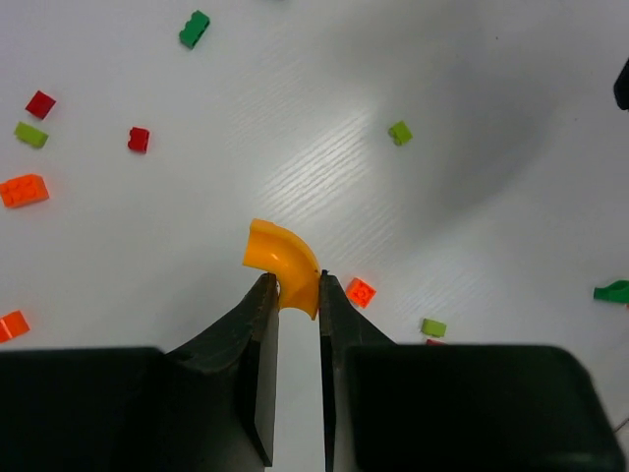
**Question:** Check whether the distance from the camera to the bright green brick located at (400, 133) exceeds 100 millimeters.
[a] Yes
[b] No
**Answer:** a

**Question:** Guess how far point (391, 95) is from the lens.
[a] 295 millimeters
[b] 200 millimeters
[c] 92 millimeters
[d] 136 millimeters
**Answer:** a

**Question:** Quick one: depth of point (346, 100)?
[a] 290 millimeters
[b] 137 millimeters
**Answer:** a

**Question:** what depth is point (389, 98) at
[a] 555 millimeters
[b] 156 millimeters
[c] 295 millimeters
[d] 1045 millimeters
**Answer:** c

